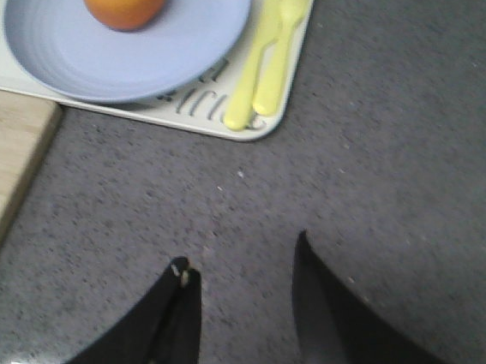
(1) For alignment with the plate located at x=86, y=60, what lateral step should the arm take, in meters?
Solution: left: 0.148 m
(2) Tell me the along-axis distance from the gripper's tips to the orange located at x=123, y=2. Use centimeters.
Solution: 29.6 cm
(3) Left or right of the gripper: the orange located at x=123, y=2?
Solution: left
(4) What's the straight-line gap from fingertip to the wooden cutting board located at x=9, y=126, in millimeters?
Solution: 324 mm
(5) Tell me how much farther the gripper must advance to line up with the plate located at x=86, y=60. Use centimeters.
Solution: 31.4 cm
